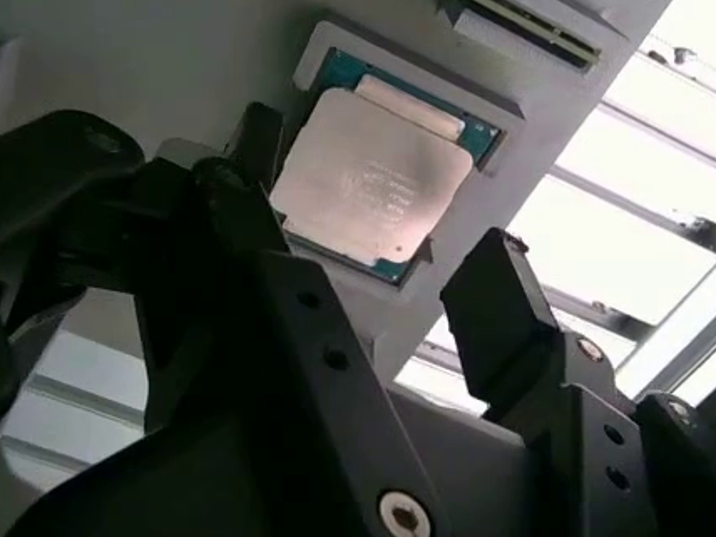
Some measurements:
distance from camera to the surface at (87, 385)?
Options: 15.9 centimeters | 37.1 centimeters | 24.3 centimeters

24.3 centimeters

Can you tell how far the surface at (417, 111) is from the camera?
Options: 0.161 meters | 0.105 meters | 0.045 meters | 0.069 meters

0.161 meters

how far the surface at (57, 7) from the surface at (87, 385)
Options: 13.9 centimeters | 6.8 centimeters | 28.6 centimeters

13.9 centimeters

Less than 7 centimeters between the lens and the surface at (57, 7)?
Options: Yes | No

No

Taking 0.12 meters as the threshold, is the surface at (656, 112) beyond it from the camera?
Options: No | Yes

Yes

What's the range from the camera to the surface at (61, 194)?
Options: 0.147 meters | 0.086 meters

0.086 meters

